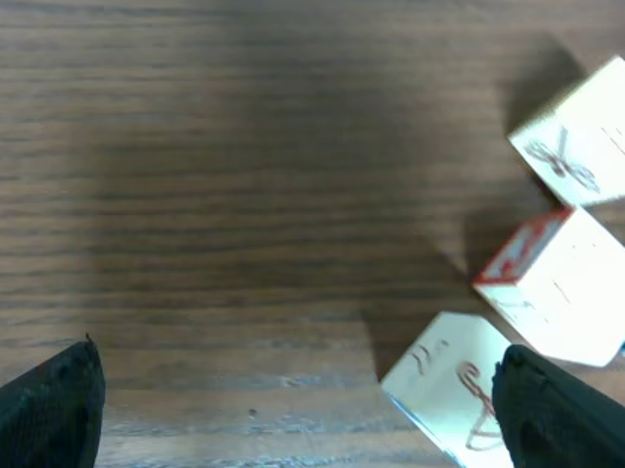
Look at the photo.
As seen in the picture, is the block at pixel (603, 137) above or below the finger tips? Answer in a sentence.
The block at pixel (603, 137) appears above the finger tips in the picture.
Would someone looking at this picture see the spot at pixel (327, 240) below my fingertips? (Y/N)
N.
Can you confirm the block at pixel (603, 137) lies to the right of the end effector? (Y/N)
Y.
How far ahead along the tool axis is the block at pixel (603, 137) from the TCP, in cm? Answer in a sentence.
Along the gripper's pointing direction, the block at pixel (603, 137) lies ahead of the fingertips by 6.3 centimetres.
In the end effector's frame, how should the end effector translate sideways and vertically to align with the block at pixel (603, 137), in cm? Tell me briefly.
The gripper should go 8.8 centimetres right and 2.6 centimetres up.
